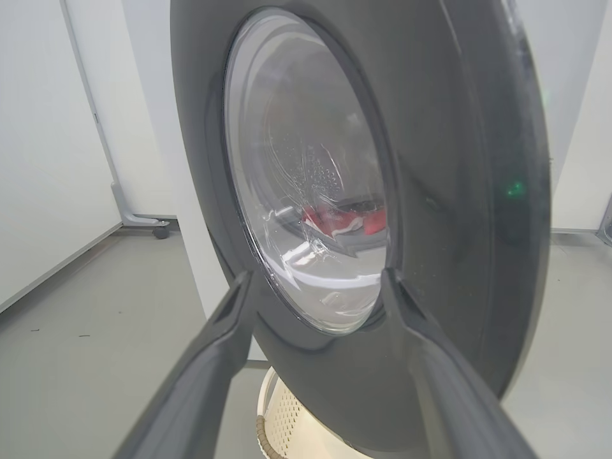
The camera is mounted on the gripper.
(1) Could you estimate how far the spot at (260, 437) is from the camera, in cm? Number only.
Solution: 39.3
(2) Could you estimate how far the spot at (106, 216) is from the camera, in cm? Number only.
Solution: 125.6
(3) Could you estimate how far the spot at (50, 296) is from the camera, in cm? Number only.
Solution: 100.4
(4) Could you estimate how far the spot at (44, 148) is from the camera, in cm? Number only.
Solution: 98.3
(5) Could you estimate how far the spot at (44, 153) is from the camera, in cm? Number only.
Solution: 98.7
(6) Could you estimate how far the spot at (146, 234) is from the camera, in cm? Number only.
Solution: 139.9
